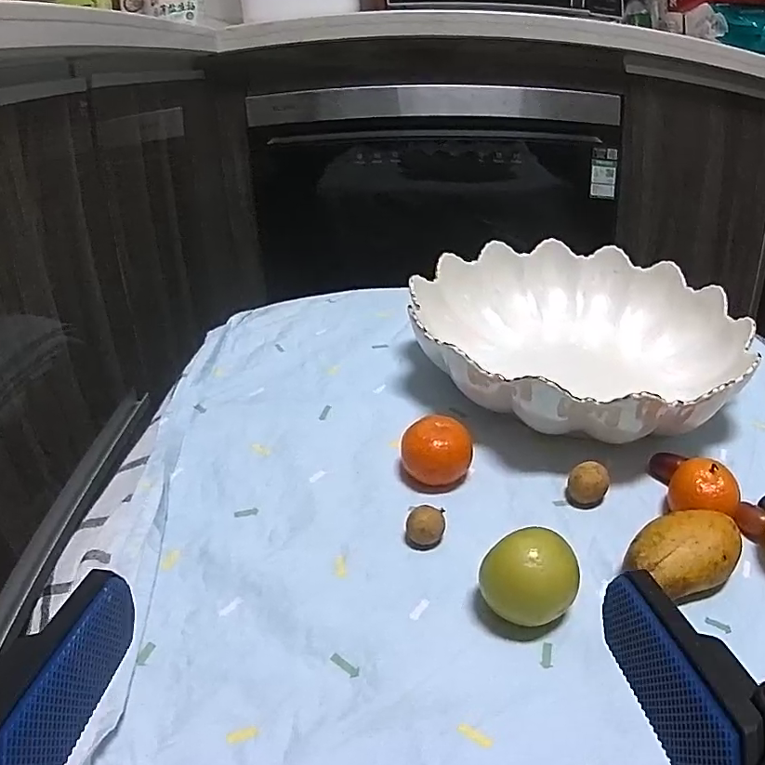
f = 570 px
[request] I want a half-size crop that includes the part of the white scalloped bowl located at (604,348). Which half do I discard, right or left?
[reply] left
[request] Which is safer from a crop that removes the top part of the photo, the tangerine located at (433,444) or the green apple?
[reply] the green apple
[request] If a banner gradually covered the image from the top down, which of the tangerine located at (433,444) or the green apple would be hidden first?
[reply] the tangerine
